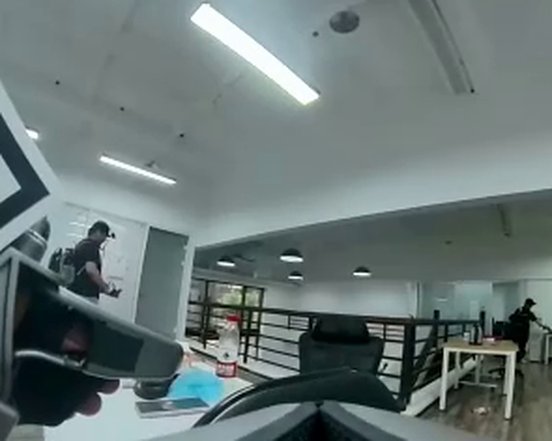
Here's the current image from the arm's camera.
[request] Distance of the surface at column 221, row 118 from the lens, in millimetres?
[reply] 4399 millimetres
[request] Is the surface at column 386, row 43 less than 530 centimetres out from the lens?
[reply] yes
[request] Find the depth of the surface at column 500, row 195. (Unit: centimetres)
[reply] 214.6 centimetres
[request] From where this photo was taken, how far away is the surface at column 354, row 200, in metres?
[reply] 3.439 metres
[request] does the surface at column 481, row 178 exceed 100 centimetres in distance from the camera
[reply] yes
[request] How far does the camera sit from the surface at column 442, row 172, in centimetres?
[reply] 265.7 centimetres
